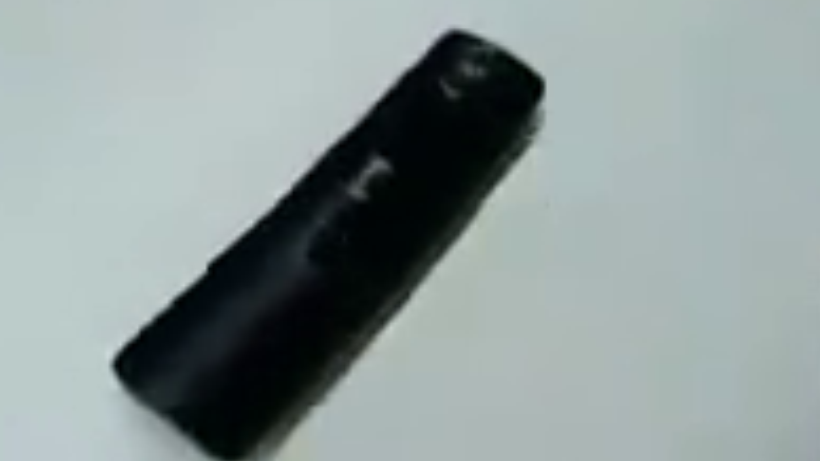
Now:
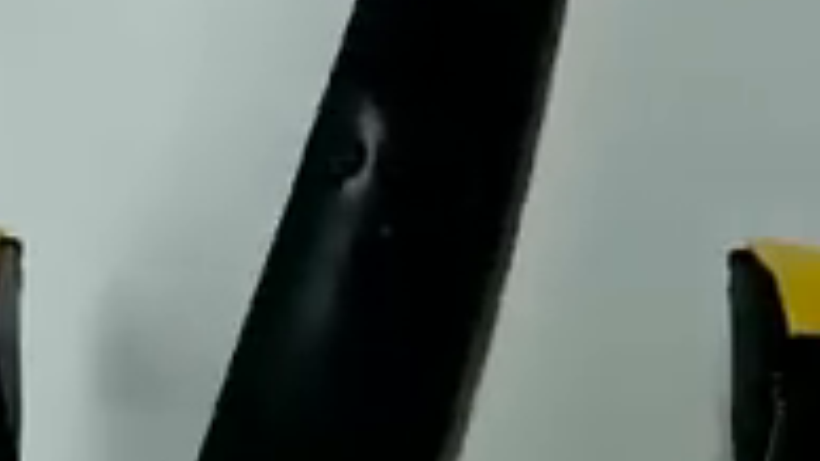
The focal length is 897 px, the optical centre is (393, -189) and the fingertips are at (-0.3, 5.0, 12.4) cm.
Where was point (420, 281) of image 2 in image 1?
[362, 265]
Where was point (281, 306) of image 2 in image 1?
[271, 239]
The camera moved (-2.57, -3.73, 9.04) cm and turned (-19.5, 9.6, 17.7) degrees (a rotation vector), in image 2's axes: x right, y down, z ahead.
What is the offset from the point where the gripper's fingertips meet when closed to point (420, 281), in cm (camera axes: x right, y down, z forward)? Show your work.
Match in image 1: (362, 265)
Lens distortion: large, but it mostly cancels out here
With the camera's turn undone = (362, 265) rotated by (19.5, -9.6, -17.7) degrees = (305, -56)
Shift in y = -56 - 281 = -337 px
Pixels from centre = -56 - (-189) = 133 px
Depth = (focal length * move down - pixels from centre * move ahead) / shift = (897 * (-3.73) - 133 * 9.04) / (-337) = (-3345.81 - 1202.32) / (-337) = -4548.13 / (-337) = 13.5 cm
Right of the camera: about 0.5 cm
Down from the camera: about 7.8 cm
Offset = (right, down, depth) - fingertips = (0.5, 7.8, 13.5) - (-0.3, 5.0, 12.4) = (0.8, 2.8, 1.1) cm
Between the fingers? no
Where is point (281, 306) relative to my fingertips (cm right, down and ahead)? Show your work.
Match in image 1: (271, 239)
Lens distortion: large, but it mostly cancels out here
With the camera's turn undone = (271, 239) rotated by (19.5, -9.6, -17.7) degrees = (217, -48)
Shift in y = -48 - 306 = -354 px
Pixels from centre = -48 - (-189) = 141 px
Depth = (focal length * move down - pixels from centre * move ahead) / shift = (897 * (-3.73) - 141 * 9.04) / (-354) = (-3345.81 - 1274.64) / (-354) = -4620.45 / (-354) = 13.1 cm
Right of the camera: about -1.9 cm
Down from the camera: about 8.1 cm
Offset = (right, down, depth) - fingertips = (-1.9, 8.1, 13.1) - (-0.3, 5.0, 12.4) = (-1.6, 3.1, 0.7) cm
Between the fingers? no
